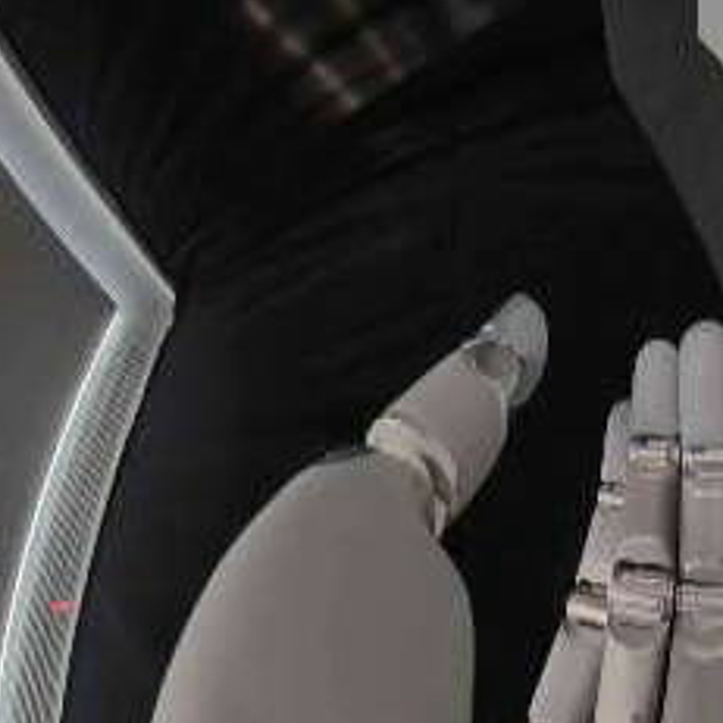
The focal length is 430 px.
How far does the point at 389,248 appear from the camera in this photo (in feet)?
4.503

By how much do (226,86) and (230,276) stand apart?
2.198 ft

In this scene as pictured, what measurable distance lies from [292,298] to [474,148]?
0.737 m

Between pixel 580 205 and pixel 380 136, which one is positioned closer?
pixel 580 205

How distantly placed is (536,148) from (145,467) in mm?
1725

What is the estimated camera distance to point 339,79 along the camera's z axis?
1.489 metres

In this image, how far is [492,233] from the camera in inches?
45.57

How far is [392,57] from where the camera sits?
55.50 inches

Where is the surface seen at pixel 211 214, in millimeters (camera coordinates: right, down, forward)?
(-682, -535, 1921)

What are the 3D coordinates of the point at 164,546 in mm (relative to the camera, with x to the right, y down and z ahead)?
(-730, 469, 1431)

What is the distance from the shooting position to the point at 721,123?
25.4cm

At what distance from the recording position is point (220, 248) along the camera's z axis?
81.28 inches

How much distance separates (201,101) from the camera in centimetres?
153.6

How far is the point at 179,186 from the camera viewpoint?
5.914 feet

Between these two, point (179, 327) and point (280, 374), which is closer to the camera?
point (280, 374)

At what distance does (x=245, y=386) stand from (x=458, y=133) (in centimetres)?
99.4

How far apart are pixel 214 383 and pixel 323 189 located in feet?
2.507

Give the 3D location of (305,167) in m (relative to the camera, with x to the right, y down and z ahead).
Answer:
(-0.253, -0.636, 1.775)

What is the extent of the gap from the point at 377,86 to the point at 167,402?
1.270 metres

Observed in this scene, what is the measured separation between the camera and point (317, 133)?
5.436ft

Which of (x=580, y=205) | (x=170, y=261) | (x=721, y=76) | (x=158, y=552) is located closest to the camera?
(x=721, y=76)

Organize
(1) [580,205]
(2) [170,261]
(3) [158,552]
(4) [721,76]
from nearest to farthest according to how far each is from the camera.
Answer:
(4) [721,76]
(1) [580,205]
(3) [158,552]
(2) [170,261]

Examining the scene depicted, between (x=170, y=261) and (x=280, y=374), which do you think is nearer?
(x=280, y=374)
